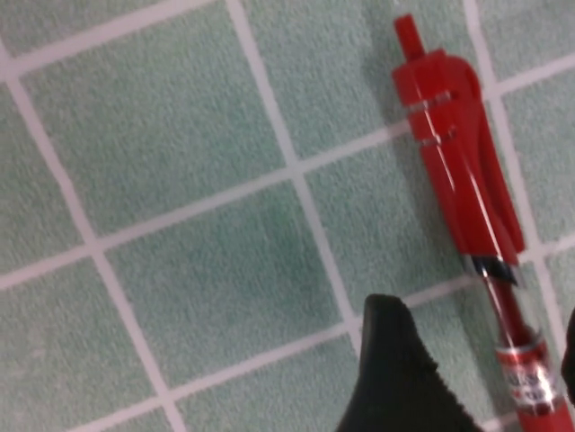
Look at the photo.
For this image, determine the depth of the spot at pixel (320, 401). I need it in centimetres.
12.6

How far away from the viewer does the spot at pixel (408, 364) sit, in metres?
0.082

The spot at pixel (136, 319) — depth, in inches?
4.7

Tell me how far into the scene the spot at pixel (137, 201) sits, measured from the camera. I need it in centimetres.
11.4

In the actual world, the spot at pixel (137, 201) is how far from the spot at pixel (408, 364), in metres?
0.064

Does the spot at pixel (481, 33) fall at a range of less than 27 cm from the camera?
Yes.

